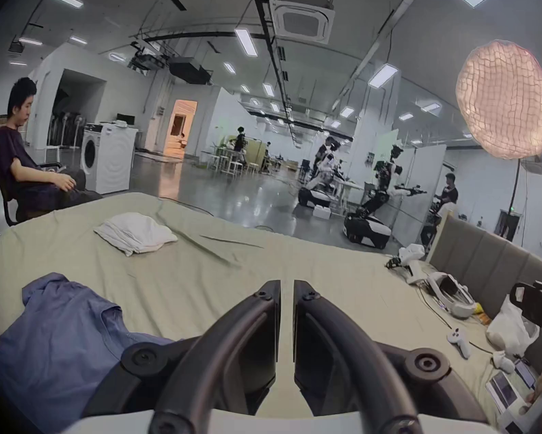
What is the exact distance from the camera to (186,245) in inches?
26.15

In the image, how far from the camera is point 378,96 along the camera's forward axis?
4708 millimetres

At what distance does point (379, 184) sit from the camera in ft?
8.207

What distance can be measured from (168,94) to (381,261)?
27.107 ft

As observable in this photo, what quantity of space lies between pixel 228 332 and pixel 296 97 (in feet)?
28.035

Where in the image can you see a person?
(21, 166)

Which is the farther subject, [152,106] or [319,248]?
[152,106]

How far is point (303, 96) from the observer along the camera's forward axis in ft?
22.403

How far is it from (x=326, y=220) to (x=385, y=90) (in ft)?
16.587

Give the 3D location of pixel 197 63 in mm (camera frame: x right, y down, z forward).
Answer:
(-2564, -4914, 4704)

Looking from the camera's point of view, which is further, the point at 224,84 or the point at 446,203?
the point at 224,84

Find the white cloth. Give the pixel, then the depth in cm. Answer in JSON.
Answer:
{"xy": [134, 236], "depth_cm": 54.9}

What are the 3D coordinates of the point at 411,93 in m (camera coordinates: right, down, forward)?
(4.793, -4.216, 4.544)

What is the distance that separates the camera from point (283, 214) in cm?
321.2

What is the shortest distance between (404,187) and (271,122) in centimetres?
561.0

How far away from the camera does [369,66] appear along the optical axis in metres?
4.268

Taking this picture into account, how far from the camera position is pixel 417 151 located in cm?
267.6

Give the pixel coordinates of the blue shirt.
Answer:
(53, 339)

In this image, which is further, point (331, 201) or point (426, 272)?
point (331, 201)

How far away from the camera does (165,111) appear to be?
6.047m
